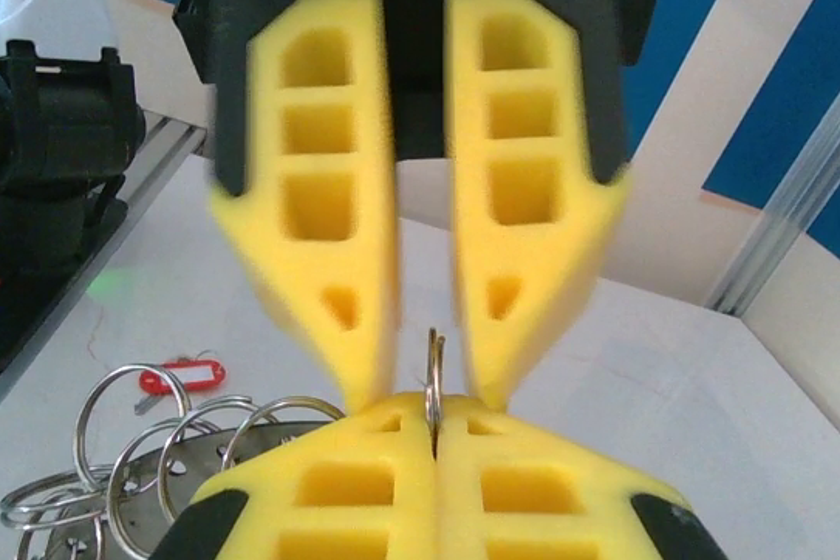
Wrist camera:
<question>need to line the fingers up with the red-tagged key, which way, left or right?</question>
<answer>left</answer>
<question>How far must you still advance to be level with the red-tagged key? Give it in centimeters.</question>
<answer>21.4</answer>
